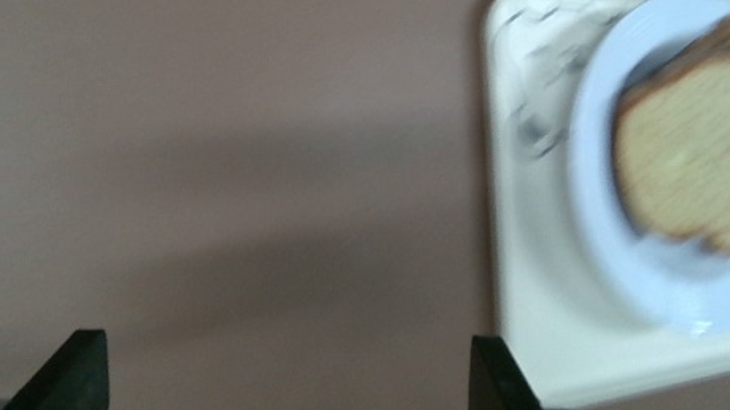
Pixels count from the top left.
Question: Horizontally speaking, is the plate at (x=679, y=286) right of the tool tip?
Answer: yes

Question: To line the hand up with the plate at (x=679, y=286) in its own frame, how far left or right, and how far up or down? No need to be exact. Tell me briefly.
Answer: Move 0.25 m to the right and 0.07 m down.

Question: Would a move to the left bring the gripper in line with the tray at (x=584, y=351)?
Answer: no

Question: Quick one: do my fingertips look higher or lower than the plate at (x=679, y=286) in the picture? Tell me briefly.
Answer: The fingertips are lower in the picture.

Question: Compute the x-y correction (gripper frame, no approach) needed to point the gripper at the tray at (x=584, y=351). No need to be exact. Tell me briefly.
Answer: Go 0.17 m to the right and 0.10 m down.

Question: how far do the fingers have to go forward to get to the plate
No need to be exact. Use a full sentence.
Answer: To be level with the plate, the gripper must still advance 0.26 m.

